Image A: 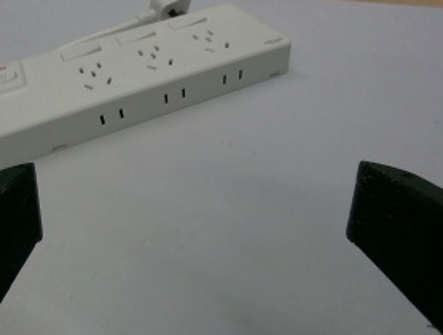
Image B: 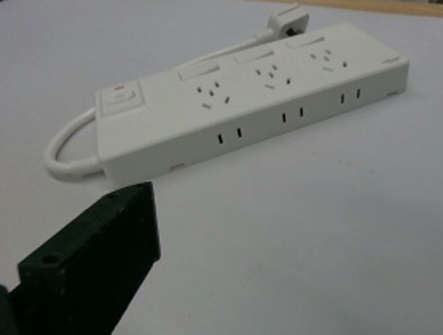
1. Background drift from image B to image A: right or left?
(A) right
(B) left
(B) left
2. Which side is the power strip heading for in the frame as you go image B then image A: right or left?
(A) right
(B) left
(B) left
